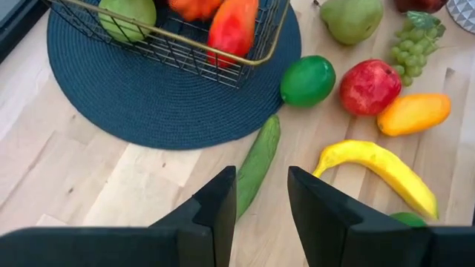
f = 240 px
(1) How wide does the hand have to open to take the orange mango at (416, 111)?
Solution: around 5.4 centimeters
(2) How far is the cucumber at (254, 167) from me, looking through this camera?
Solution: around 30.7 centimeters
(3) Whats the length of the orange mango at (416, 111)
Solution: around 10.4 centimeters
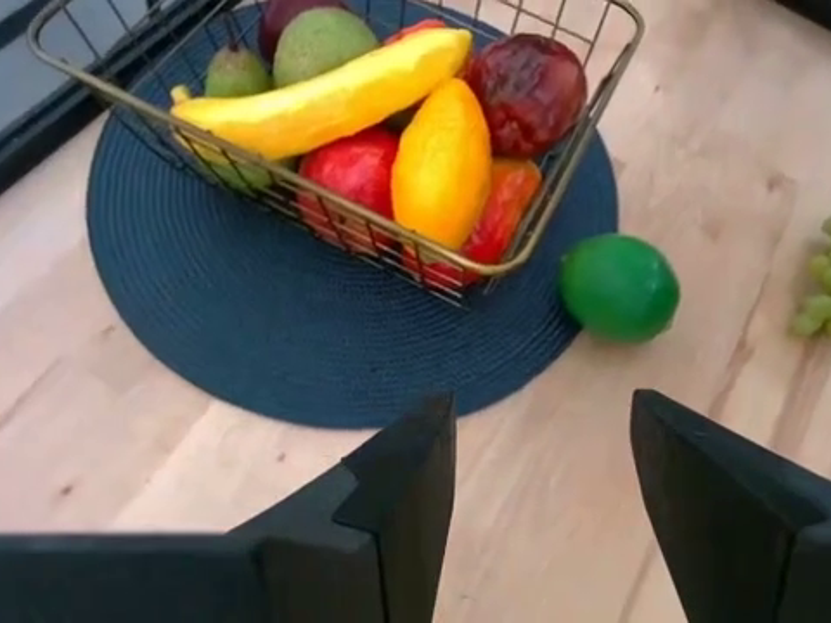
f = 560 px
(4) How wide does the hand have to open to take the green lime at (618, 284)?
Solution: around 7.6 centimeters
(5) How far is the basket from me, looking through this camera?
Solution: around 42.5 centimeters
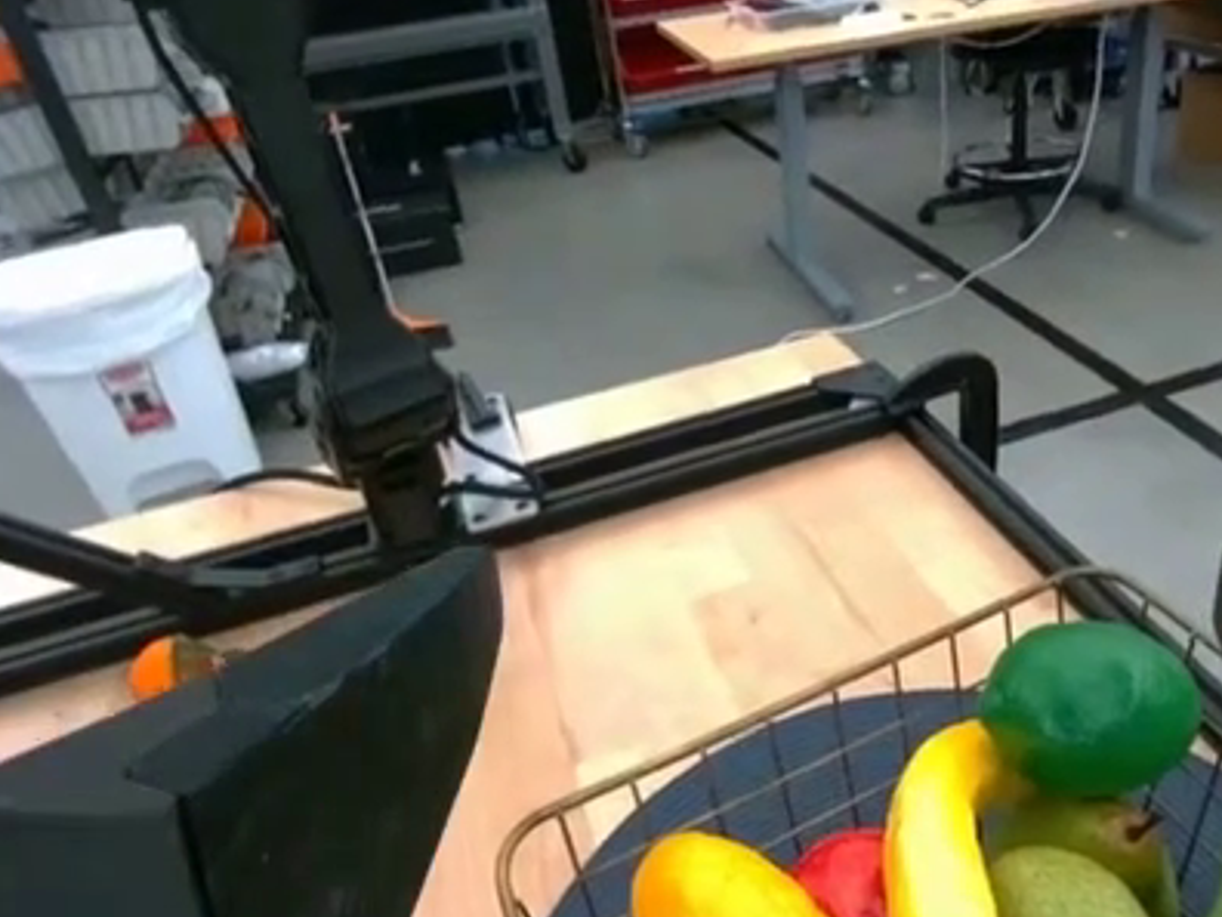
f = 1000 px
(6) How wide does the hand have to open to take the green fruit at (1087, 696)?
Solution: around 8.0 centimeters
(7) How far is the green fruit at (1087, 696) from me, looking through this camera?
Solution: around 36.3 centimeters
